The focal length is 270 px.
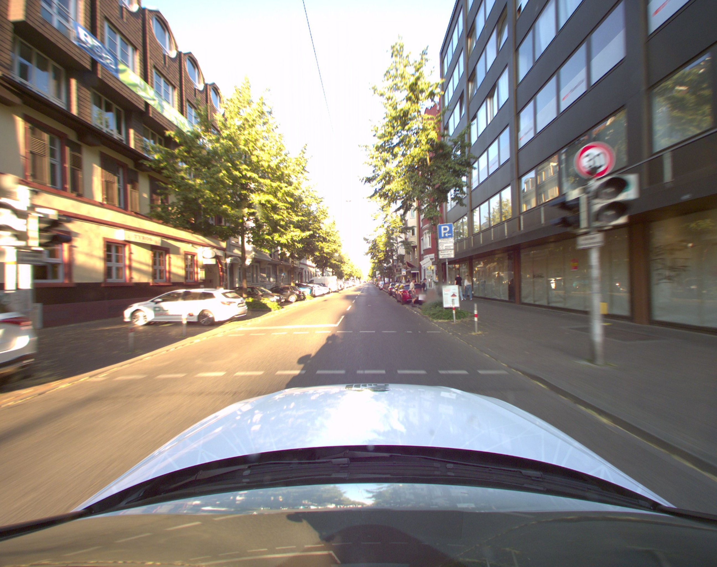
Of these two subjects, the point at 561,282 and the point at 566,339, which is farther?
the point at 561,282

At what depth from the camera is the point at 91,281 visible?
1191 centimetres

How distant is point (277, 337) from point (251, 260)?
2156cm

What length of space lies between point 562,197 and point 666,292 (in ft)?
15.6

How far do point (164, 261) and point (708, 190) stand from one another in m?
21.9

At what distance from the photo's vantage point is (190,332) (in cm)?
909

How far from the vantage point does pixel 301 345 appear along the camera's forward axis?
6.61 metres

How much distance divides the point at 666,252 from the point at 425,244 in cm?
2554

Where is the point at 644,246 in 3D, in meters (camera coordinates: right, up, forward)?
(7.65, 0.95, 7.29)

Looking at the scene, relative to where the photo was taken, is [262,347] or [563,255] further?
[563,255]

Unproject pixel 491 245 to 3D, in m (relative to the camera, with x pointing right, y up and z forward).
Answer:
(6.39, 1.77, 13.34)

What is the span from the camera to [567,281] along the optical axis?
1026 cm

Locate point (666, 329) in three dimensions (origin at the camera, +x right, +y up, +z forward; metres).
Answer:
(7.41, -1.15, 6.55)

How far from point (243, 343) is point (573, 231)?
7.89 metres

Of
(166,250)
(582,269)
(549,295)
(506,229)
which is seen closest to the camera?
(582,269)

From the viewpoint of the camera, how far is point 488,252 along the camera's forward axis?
14.7 m

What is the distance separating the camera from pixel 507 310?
11.7 m

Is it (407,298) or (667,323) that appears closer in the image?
(667,323)

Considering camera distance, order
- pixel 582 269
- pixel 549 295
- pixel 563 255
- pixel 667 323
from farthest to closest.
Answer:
pixel 549 295
pixel 563 255
pixel 582 269
pixel 667 323

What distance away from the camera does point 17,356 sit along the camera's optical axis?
3913mm

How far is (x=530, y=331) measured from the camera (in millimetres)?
7382

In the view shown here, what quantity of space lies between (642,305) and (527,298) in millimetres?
5599

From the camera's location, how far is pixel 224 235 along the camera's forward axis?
51.5 feet
